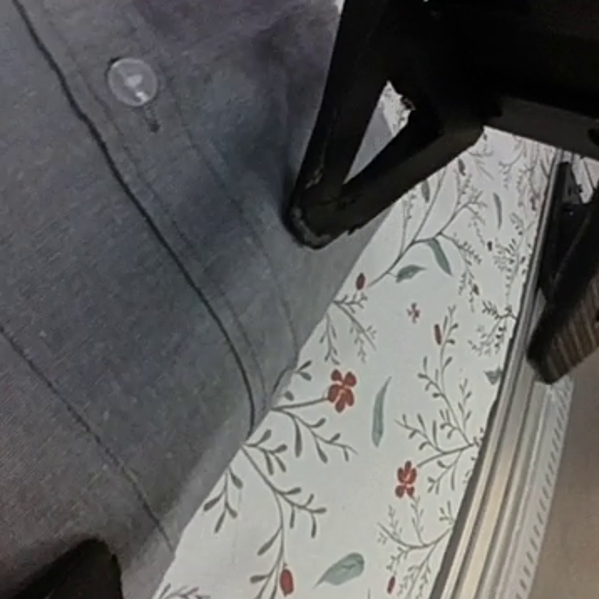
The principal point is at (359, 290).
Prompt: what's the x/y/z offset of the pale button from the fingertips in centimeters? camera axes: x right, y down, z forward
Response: [-5.3, -10.1, 2.5]

